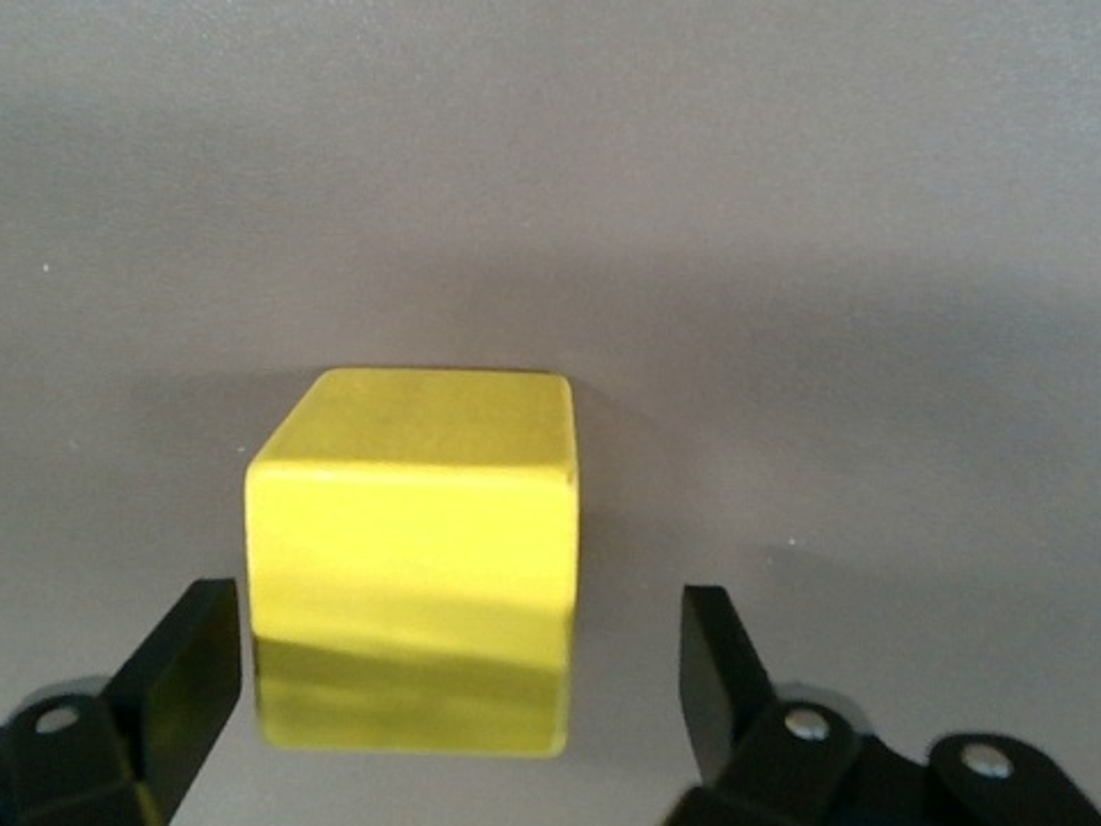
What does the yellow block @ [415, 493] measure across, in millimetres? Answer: The true width of the yellow block @ [415, 493] is 49 millimetres.
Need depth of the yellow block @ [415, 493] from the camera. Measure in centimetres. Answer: Looking through the camera, the yellow block @ [415, 493] is about 13.0 centimetres away.
